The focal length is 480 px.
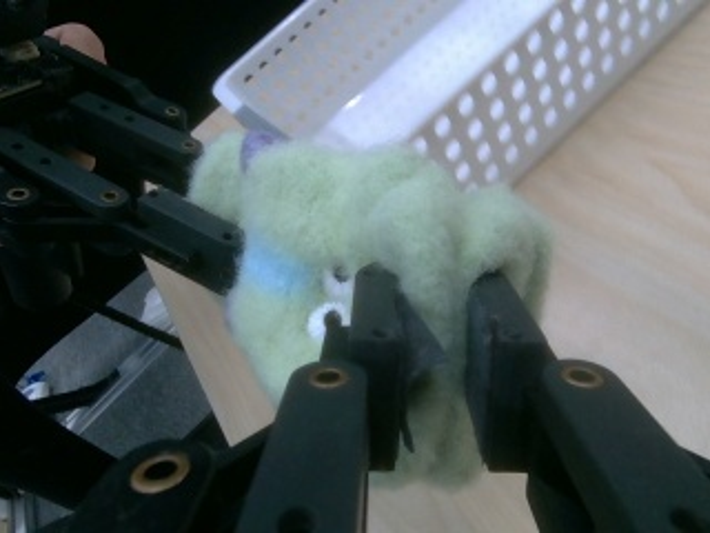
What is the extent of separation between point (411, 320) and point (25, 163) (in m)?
0.128

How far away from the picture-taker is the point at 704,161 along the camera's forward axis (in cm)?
21.8

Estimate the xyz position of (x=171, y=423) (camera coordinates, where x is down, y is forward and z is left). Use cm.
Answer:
(39.0, 122.5, 45.4)

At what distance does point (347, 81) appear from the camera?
1.310 feet

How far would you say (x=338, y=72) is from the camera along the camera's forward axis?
39.1 cm

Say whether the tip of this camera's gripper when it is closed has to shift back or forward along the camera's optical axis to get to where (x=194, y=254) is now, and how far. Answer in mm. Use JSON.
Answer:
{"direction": "forward", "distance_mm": 40}

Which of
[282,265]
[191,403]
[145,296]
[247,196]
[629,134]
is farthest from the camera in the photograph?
[145,296]

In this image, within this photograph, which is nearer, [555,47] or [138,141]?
[138,141]

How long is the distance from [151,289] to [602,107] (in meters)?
1.495

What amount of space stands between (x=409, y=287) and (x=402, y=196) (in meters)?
0.018

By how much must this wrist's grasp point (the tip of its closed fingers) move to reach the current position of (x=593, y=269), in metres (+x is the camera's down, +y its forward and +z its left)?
(-0.005, 0.105, -0.095)

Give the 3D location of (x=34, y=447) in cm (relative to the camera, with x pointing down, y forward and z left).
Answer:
(17.2, 47.2, 30.4)

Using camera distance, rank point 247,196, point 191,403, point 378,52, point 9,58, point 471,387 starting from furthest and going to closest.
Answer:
1. point 191,403
2. point 378,52
3. point 9,58
4. point 247,196
5. point 471,387

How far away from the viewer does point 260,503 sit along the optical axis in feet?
0.153

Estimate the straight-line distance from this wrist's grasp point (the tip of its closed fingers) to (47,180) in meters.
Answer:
0.114

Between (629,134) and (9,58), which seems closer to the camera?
(9,58)

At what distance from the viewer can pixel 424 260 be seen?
0.282 feet

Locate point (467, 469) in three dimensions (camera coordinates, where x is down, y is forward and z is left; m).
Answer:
(0.039, 0.091, -0.022)

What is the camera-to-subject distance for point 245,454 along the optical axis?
0.207 feet

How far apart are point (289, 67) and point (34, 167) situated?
0.858 ft

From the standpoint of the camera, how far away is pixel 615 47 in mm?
245

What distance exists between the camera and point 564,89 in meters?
0.242

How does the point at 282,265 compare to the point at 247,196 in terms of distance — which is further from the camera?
the point at 247,196

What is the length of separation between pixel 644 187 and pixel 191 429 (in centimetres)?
117.2

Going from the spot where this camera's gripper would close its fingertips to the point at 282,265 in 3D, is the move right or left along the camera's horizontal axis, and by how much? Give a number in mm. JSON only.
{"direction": "left", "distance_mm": 32}

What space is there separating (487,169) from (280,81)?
0.201 metres

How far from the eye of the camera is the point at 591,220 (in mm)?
231
